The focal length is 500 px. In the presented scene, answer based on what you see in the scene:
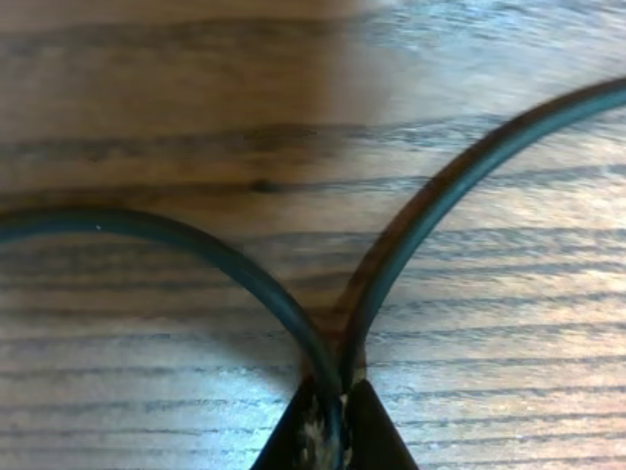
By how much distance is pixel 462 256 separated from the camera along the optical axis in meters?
0.085

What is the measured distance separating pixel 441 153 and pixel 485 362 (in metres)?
0.043

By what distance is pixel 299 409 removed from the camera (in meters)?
0.078

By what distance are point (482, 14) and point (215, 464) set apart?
9.6 centimetres

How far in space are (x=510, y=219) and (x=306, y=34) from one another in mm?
45

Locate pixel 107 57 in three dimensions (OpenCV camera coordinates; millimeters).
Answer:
(-28, -25, 70)

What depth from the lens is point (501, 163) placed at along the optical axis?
0.078 meters

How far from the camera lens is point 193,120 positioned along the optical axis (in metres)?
0.074

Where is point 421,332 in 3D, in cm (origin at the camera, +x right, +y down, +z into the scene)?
(2.0, 1.8, 9.1)

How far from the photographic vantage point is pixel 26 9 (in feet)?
0.220

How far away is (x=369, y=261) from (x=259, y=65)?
1.42 inches

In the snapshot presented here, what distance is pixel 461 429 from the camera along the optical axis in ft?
0.333

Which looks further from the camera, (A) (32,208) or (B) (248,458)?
(B) (248,458)

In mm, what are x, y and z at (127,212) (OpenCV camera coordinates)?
(-29, -4, 79)

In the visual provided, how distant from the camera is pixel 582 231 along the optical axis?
0.084 m

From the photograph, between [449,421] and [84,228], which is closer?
[84,228]

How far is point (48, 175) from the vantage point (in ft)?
0.251

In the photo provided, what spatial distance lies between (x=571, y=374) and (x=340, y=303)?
0.165 ft

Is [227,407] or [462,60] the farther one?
[227,407]

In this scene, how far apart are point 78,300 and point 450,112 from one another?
0.223 ft

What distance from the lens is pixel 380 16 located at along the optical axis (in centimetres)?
6.9
